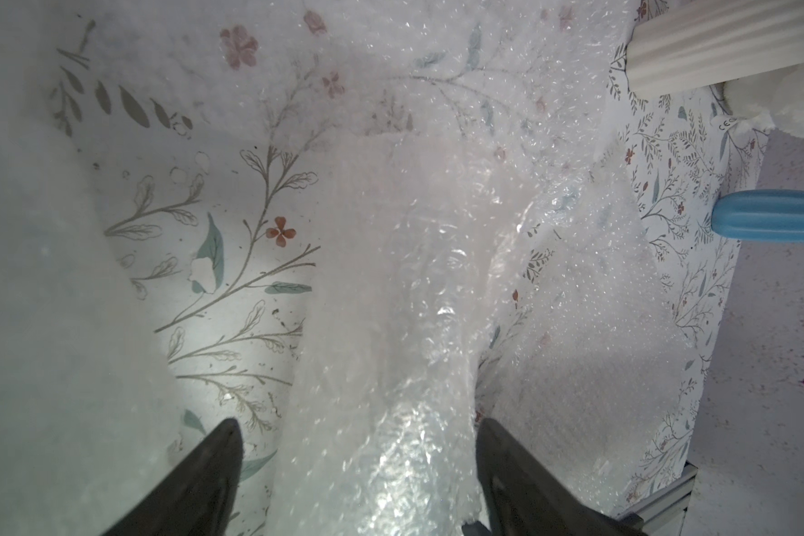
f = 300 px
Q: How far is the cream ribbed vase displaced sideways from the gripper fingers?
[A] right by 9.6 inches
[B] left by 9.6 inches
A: A
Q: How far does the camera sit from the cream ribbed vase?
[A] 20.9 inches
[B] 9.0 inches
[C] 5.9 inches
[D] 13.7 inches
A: B
